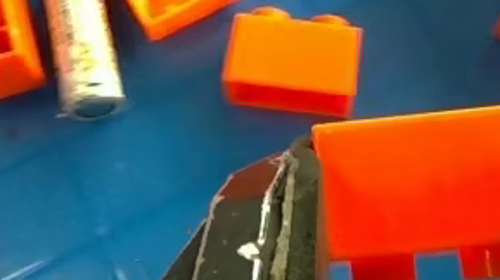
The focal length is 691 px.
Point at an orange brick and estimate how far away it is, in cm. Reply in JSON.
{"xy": [428, 180], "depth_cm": 9.1}
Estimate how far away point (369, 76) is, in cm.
17.7
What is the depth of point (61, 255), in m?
0.155
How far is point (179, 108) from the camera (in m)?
0.171
